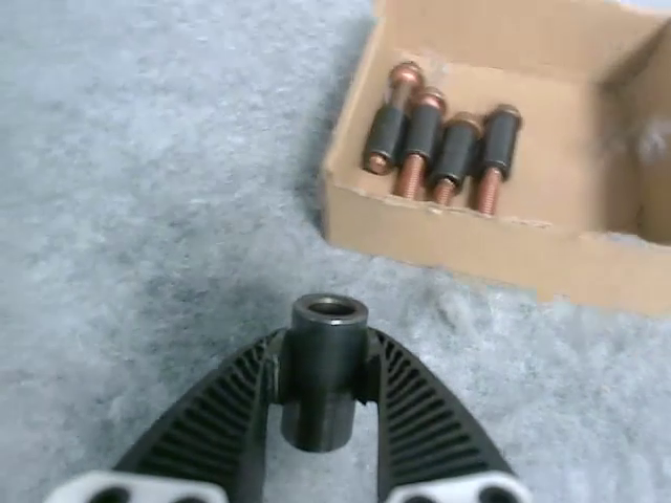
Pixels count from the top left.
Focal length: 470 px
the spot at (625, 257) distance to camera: 17 centimeters.
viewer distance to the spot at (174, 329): 21 centimeters.
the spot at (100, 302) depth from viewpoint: 21 centimeters.
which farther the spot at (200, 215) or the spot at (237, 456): The spot at (200, 215).
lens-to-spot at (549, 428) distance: 19 centimeters.
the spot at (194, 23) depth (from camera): 32 centimeters.
